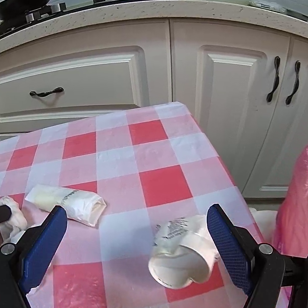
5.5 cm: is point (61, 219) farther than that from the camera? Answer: Yep
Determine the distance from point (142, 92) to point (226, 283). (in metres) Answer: 0.462
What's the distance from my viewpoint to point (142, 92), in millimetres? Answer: 505
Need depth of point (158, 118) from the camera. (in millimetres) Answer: 357
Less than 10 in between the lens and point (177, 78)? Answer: Nope
